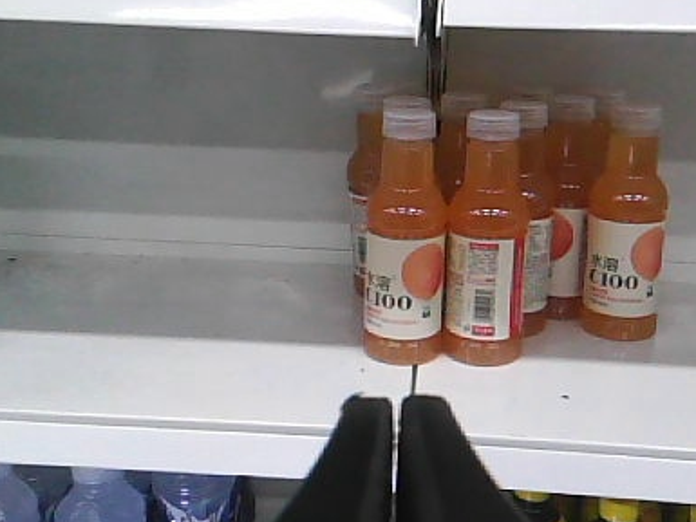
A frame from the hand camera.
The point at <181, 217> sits 92.6 cm from the camera.
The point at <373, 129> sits 76.1 cm from the camera.
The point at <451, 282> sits 68.7 cm from the camera.
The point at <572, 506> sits 72.3 cm from the camera.
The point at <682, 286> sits 86.4 cm from the camera.
